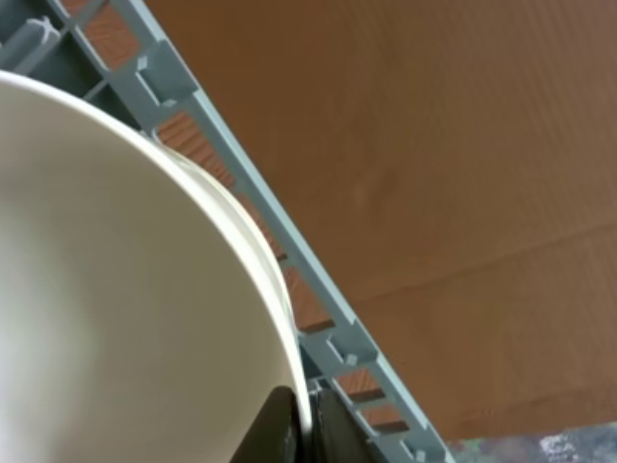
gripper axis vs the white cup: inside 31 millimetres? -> no
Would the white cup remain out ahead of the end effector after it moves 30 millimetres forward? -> yes
